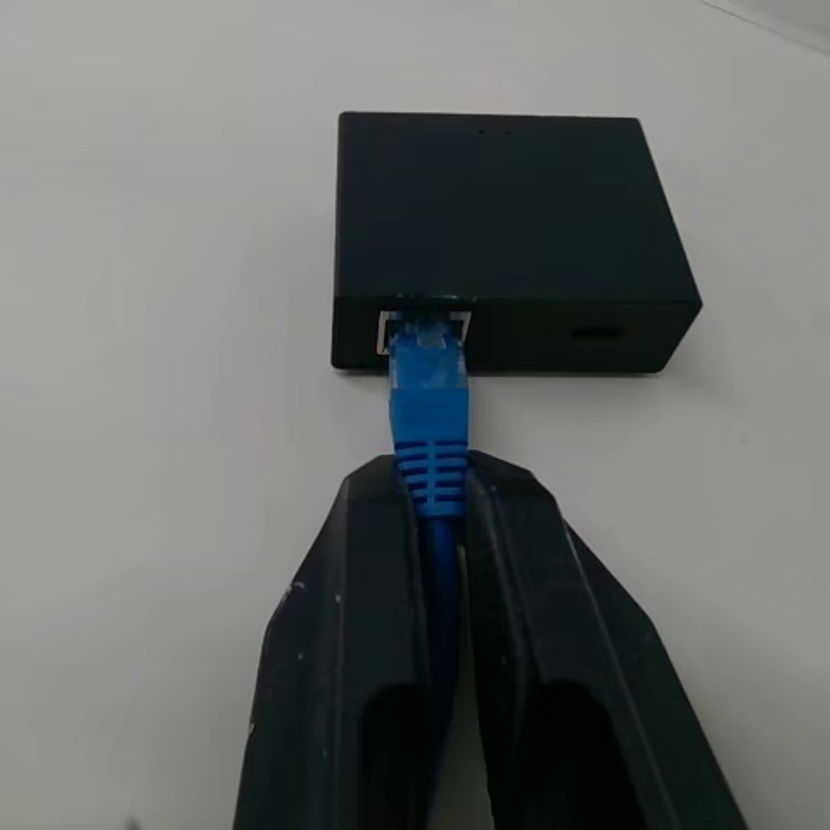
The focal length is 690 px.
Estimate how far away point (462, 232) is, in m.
0.103
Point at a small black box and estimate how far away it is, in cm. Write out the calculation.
Location: (524, 225)
Opposite edges: (336, 240), (682, 247)
Span in the image = √((682 - 336)² + (247 - 240)²) = 346 px
True span ≈ 5.3 cm
Distance = focal length · true span / span in the image = 690 · 5.3 / 346 = 10.6 cm
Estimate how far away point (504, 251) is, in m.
0.101
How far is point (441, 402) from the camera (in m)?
0.095
